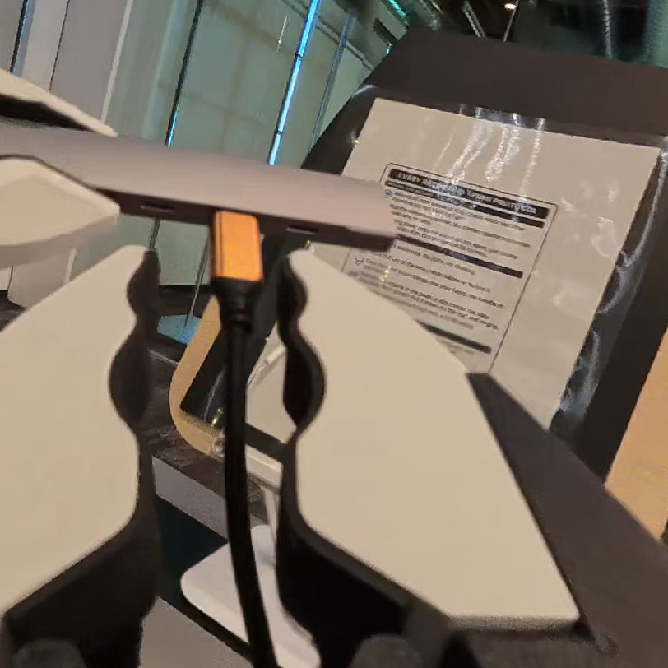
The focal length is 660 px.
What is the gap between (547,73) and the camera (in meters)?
0.574

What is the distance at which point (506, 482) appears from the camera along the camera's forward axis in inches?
3.28

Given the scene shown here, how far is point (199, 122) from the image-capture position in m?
4.755

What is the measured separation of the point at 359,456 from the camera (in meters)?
0.083

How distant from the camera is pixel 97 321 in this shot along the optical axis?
0.327 feet

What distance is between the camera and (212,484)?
225.6 cm

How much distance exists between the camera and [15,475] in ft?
0.244
